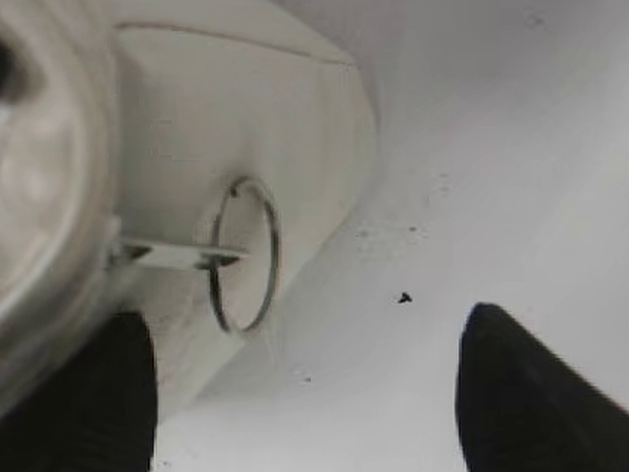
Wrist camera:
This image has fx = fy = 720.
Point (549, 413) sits 86 mm from the camera.
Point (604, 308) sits 184 mm from the camera.
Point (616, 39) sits 181 mm from the camera.
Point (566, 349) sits 187 mm from the camera.
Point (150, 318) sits 123 mm from the camera.
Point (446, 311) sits 196 mm from the camera.
